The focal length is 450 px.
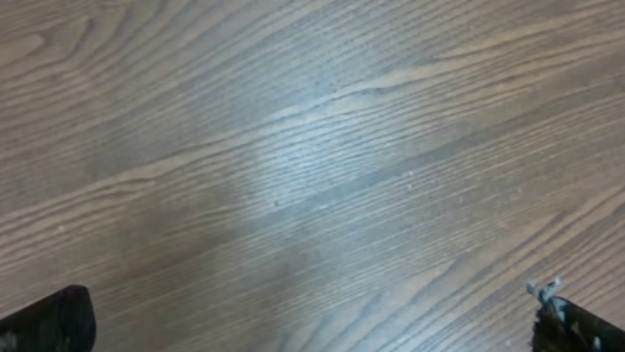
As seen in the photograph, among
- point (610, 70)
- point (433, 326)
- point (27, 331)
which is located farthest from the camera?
point (610, 70)

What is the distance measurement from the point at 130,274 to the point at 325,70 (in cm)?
21.9

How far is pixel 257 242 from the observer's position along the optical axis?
35.8 centimetres

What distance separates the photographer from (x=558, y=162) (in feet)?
1.279

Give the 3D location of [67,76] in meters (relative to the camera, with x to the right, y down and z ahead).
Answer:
(-0.187, -0.077, 0.345)

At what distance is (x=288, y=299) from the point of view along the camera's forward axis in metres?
0.359

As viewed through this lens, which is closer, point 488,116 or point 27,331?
point 27,331

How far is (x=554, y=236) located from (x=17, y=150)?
1.434 feet

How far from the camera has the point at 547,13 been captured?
0.394 m

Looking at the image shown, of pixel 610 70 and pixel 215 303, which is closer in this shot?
pixel 215 303

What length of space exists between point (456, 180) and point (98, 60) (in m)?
0.303

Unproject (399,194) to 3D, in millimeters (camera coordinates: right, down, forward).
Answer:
(72, 15, 372)

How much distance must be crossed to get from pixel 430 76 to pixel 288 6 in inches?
5.21

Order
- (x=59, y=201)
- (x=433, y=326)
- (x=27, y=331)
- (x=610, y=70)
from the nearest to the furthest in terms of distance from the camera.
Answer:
(x=27, y=331) < (x=59, y=201) < (x=433, y=326) < (x=610, y=70)

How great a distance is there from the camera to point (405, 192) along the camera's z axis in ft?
1.224

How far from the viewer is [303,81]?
1.201ft

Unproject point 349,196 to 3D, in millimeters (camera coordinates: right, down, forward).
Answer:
(30, 16, 368)

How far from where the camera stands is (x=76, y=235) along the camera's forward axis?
343 mm

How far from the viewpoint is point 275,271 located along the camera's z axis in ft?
1.177

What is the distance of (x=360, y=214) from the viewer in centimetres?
36.8

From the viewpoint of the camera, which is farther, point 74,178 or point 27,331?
point 74,178

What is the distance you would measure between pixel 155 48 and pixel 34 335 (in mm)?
313

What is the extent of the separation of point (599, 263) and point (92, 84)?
0.446 metres
